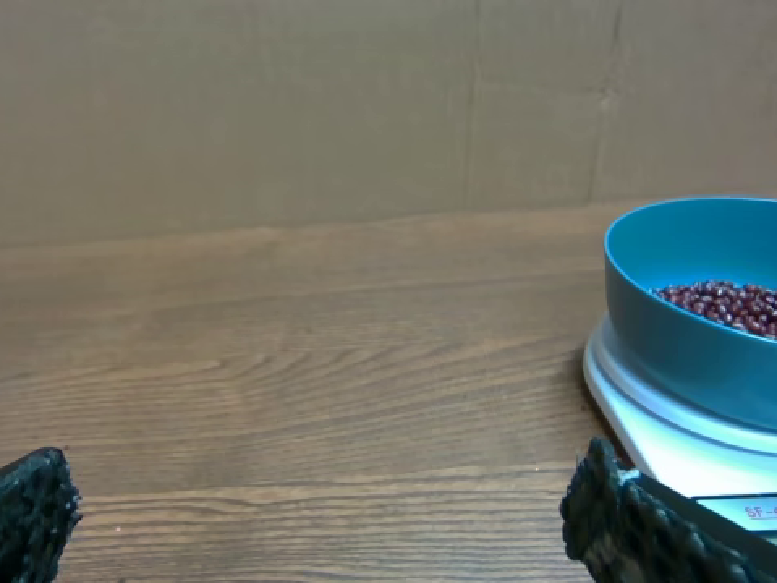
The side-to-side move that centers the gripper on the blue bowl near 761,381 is 19 cm right.
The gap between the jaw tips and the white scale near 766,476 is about 27 cm.
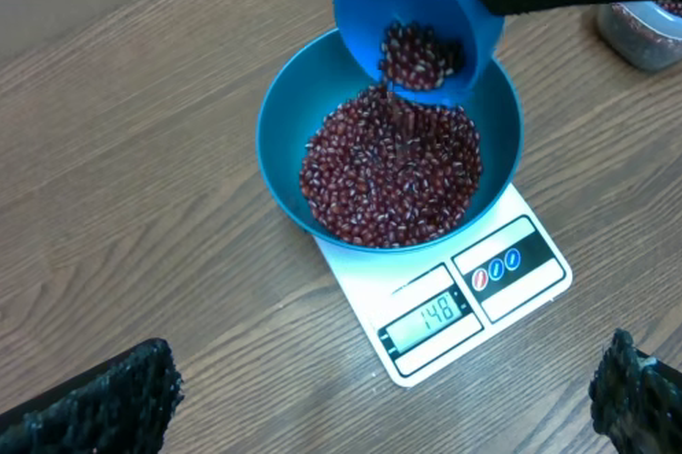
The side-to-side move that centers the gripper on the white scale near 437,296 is 3 cm right.
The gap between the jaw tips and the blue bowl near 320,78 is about 27 cm.
